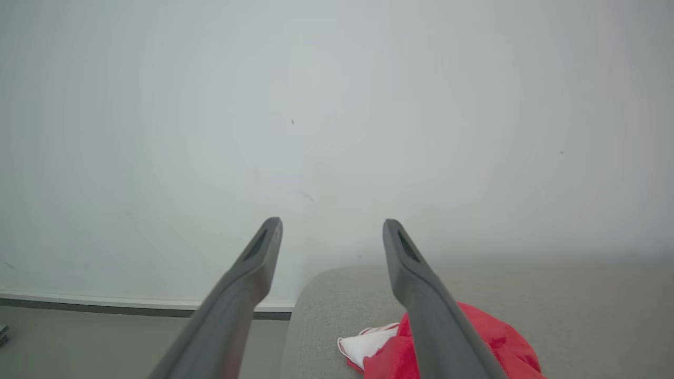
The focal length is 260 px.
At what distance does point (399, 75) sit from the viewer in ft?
1.44

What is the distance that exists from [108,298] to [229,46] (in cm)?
90.4

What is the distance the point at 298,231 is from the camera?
24.65 inches

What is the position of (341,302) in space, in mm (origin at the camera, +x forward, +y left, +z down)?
(461, -9, 166)

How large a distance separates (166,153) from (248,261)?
0.60 meters

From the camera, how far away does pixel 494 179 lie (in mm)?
517

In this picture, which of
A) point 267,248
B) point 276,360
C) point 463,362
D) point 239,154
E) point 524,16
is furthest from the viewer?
point 276,360

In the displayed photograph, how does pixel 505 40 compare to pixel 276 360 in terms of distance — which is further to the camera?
pixel 276 360

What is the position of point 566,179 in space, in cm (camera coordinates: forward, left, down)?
(50.0, -46.7, -6.4)

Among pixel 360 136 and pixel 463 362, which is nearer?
pixel 463 362

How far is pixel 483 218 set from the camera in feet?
1.85

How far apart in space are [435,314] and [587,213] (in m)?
0.70

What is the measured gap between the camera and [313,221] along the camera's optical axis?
0.61 metres

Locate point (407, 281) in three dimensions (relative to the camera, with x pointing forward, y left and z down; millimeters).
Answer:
(82, -23, 23)

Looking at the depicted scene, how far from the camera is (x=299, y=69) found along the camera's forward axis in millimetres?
448

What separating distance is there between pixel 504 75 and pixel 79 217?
104.2cm

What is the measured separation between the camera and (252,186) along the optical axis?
22.58 inches

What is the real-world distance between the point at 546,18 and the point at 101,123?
2.814ft

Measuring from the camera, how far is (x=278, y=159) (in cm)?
53.7

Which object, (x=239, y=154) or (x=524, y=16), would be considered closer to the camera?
(x=524, y=16)

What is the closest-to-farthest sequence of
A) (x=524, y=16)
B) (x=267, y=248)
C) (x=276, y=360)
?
(x=267, y=248), (x=524, y=16), (x=276, y=360)

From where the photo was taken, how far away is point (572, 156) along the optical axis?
0.48 metres

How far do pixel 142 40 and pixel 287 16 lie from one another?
0.27 m
